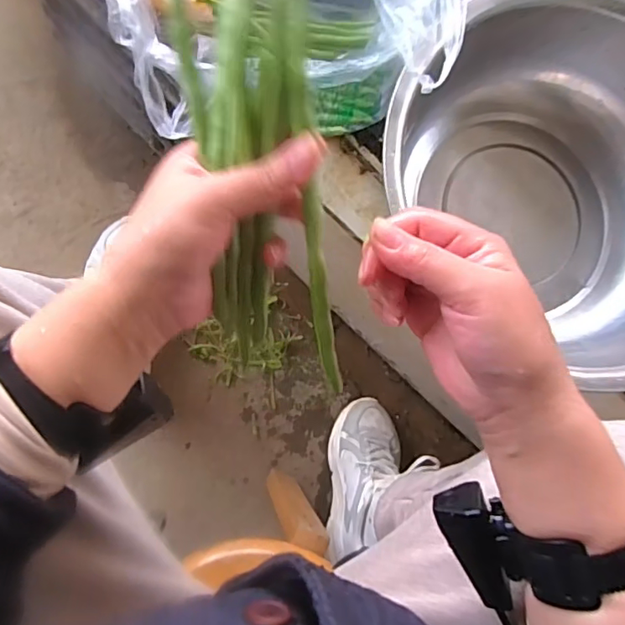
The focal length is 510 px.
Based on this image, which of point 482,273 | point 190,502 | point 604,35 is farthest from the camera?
point 190,502

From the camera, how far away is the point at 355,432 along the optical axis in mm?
745

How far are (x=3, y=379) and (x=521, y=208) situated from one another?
53.6 cm

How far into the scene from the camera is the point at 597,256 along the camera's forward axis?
0.618 metres

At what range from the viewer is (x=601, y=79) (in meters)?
0.586

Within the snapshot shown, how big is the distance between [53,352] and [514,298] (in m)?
0.218

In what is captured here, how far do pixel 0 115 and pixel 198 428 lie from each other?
558mm

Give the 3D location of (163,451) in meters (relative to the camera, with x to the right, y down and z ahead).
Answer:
(-0.223, 0.208, 0.741)

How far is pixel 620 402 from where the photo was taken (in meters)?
0.614

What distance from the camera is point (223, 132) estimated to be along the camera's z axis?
0.858 feet

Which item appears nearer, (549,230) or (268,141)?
(268,141)

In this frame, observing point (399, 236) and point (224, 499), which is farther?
point (224, 499)

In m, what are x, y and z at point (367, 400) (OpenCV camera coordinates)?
(0.079, 0.134, 0.786)

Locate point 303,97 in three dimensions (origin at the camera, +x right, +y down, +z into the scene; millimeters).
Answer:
(-5, -101, 247)

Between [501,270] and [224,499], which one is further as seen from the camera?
[224,499]

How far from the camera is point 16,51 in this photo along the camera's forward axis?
0.761 meters

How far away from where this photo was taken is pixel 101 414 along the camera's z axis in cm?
26.2

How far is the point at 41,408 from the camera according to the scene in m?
0.239

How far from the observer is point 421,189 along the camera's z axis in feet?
1.906

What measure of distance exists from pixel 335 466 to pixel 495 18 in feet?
1.896

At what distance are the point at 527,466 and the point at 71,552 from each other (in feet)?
0.905

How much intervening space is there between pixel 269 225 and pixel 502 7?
14.70 inches

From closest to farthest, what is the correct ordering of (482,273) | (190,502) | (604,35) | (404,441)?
(482,273) < (604,35) < (190,502) < (404,441)
